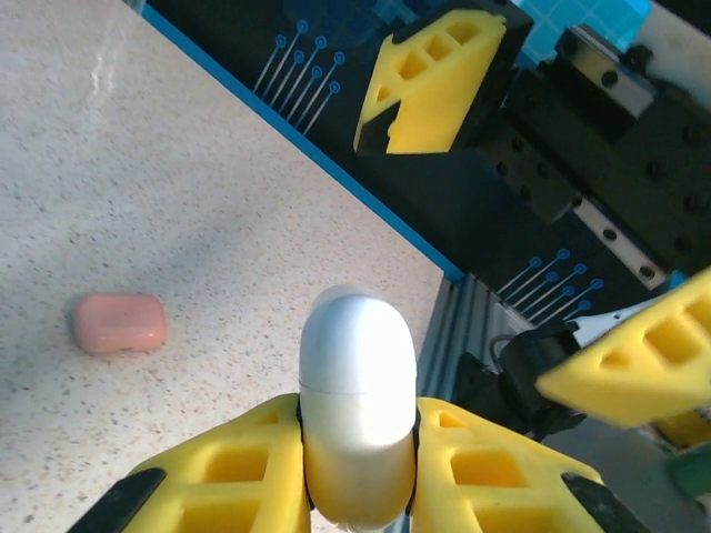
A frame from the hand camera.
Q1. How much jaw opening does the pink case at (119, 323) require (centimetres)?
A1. 4.2 centimetres

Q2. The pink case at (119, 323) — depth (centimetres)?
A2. 29.6 centimetres

